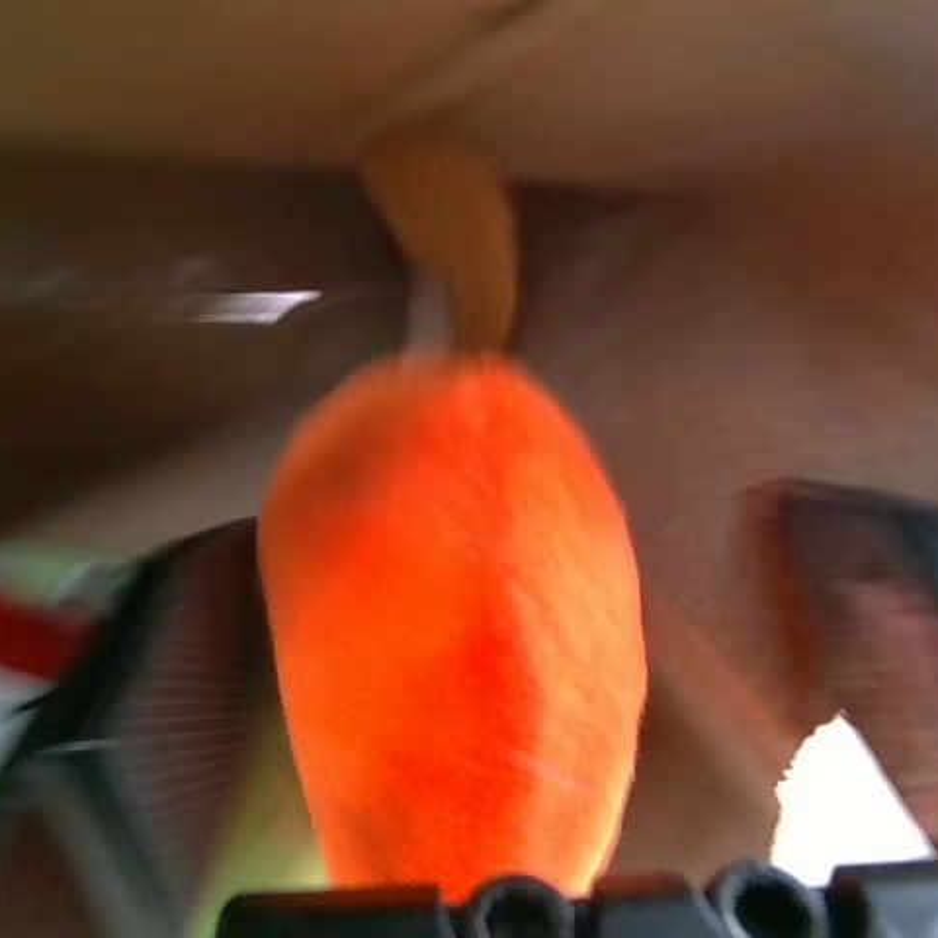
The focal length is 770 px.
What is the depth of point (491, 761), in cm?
7.4
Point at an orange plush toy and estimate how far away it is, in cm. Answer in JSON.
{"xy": [454, 626], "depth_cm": 7.7}
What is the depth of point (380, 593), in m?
0.080
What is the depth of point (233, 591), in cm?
9.2
